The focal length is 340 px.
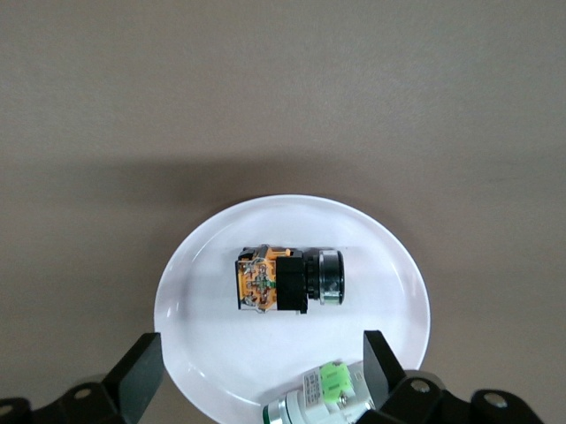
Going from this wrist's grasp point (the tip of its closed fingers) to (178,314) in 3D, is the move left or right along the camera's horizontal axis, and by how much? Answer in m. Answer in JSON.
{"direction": "left", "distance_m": 0.064}

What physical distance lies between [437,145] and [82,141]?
0.754 feet

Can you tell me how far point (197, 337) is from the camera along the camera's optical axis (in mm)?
244

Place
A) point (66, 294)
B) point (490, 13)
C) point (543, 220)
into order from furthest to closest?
point (66, 294), point (543, 220), point (490, 13)

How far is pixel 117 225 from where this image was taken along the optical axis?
0.235 meters

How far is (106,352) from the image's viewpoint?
257mm

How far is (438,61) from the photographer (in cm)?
20.6

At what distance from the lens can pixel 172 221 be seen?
0.233 meters

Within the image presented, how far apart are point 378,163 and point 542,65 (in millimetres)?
112

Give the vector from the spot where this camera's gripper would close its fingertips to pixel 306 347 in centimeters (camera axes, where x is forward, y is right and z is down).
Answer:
(8.3, 2.6, 3.7)

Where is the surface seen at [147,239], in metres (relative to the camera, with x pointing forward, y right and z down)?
(0.237, -0.095, 0.018)

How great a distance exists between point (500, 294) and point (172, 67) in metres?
0.267

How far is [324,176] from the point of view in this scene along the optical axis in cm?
22.4

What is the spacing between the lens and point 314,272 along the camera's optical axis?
0.691 ft

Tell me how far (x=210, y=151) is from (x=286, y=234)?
0.073 m

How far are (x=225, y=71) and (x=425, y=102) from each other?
0.125 m

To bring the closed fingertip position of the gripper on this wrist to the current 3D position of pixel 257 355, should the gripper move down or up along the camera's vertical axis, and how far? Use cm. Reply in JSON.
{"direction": "down", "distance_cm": 4.4}

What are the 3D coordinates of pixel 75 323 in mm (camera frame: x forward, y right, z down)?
(252, -156, 82)

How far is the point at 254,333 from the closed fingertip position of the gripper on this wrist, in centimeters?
8.5

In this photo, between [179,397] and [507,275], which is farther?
[179,397]

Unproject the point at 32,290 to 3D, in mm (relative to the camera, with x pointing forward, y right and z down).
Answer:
(247, -184, 56)

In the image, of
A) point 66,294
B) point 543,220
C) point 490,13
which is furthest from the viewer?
point 66,294

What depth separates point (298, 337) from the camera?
0.804 feet

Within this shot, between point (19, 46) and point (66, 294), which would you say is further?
point (66, 294)

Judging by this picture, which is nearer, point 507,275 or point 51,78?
point 51,78

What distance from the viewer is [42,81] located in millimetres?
215

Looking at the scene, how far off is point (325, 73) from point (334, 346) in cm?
18.6
